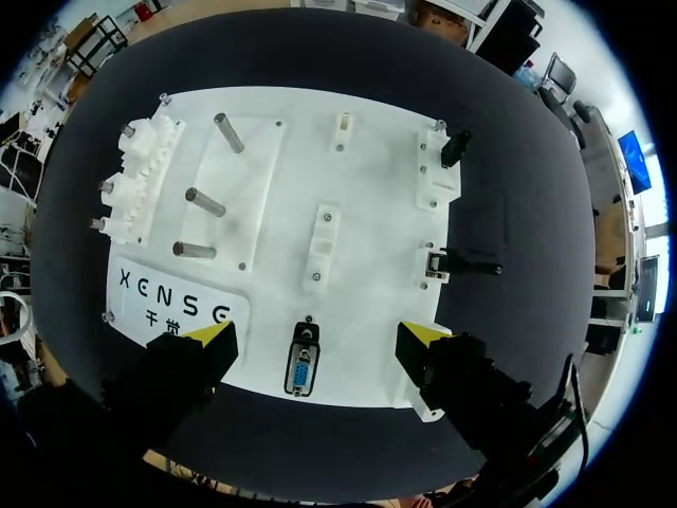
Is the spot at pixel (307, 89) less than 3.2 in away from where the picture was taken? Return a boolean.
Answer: False
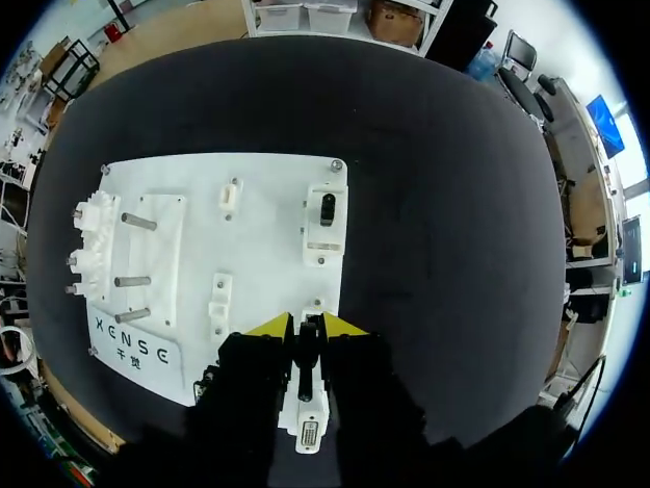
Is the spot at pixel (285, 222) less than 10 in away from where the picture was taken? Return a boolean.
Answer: True
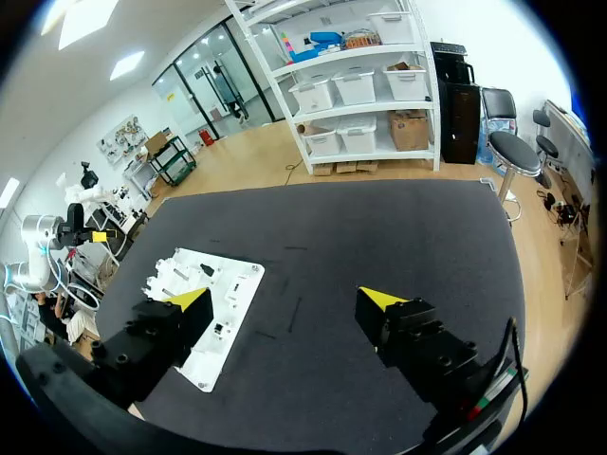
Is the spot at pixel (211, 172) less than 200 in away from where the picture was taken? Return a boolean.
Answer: True
